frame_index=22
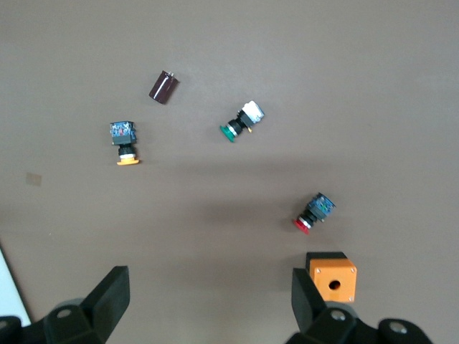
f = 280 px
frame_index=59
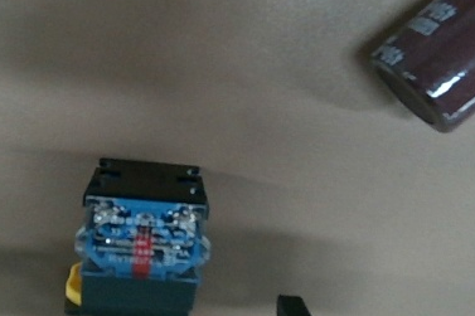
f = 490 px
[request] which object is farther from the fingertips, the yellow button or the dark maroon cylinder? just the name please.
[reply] The dark maroon cylinder.
